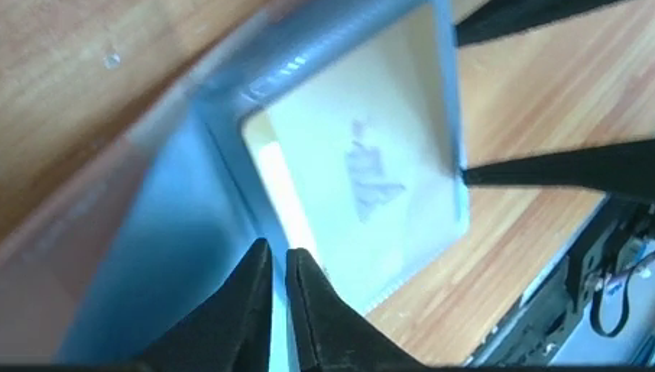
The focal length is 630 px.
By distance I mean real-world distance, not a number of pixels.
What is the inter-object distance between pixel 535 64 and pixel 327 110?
0.140 m

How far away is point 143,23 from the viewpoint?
0.384 ft

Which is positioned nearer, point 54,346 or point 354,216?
point 54,346

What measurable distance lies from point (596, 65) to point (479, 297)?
120 millimetres

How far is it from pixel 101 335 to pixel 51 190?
0.035 metres

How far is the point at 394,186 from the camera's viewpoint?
16.8cm

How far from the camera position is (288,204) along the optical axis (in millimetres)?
146

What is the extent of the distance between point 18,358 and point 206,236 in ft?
0.153

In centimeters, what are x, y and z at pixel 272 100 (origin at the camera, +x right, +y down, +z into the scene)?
(-1.2, -1.8, 12.9)

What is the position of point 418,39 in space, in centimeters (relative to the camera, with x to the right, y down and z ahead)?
(2.1, -3.4, 14.7)

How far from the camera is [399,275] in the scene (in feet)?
0.635

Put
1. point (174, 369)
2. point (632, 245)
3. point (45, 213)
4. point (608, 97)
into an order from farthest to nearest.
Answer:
point (632, 245) > point (608, 97) > point (45, 213) > point (174, 369)

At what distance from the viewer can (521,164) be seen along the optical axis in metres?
0.161

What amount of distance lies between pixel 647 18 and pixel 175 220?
0.279 metres

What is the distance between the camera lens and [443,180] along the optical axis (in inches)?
7.18

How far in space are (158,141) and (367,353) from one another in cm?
6.8

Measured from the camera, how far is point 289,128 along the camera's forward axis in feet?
0.442

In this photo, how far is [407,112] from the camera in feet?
0.515

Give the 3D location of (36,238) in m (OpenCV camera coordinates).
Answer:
(-0.057, 0.010, 0.118)

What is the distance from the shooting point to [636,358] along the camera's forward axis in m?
0.708

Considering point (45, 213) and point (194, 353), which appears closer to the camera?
point (194, 353)

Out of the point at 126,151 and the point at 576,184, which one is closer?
the point at 126,151

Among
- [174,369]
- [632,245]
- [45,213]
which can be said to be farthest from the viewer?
[632,245]
